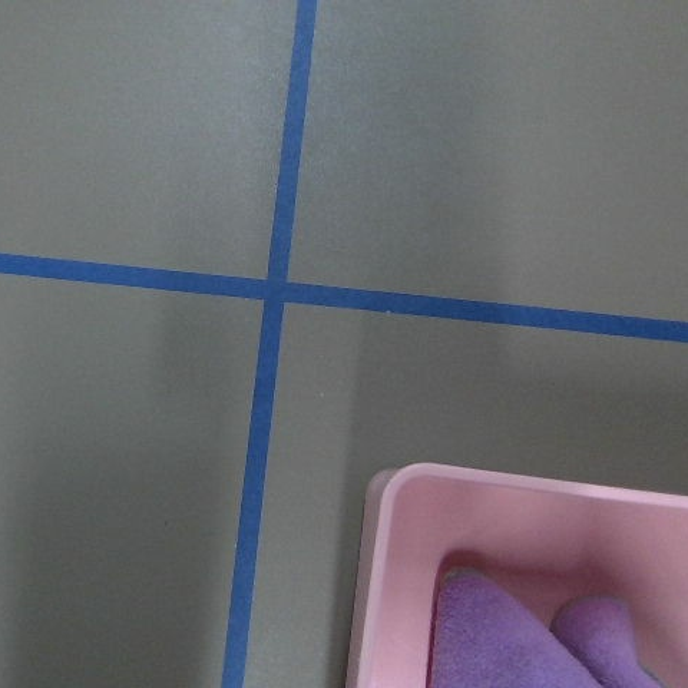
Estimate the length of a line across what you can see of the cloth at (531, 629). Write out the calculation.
Actual span ≈ 8.6 cm
Opposite edges: (436, 629), (631, 629)
Span in the image = 631 - 436 = 195 px
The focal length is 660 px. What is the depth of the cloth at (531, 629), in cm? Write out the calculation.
Distance from the camera = focal length · actual span / span in the image = 660 · 8.6 / 195 = 29.1 cm
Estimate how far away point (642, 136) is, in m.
0.336
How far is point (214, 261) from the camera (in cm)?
33.2
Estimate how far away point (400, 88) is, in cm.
34.1
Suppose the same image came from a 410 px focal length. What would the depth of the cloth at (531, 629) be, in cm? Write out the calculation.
Distance from the camera = focal length · actual span / span in the image = 410 · 8.6 / 195 = 18.1 cm
